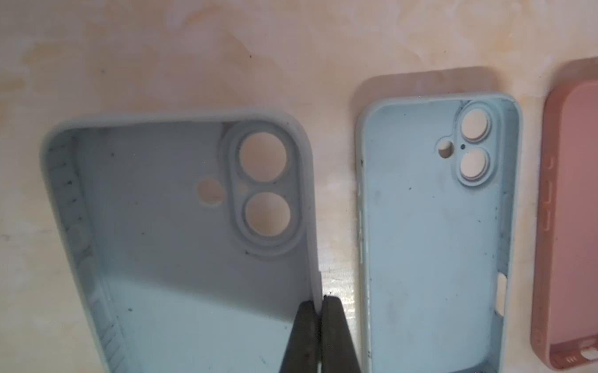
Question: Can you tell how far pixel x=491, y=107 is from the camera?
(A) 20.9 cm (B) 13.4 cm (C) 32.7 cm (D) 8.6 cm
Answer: (B)

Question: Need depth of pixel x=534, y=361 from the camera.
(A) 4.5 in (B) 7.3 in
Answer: (B)

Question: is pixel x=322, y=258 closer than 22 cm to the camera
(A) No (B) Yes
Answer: (B)

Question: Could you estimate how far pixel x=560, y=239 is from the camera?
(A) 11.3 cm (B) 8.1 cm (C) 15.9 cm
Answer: (C)

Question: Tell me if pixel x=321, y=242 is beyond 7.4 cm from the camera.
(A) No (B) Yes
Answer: (B)

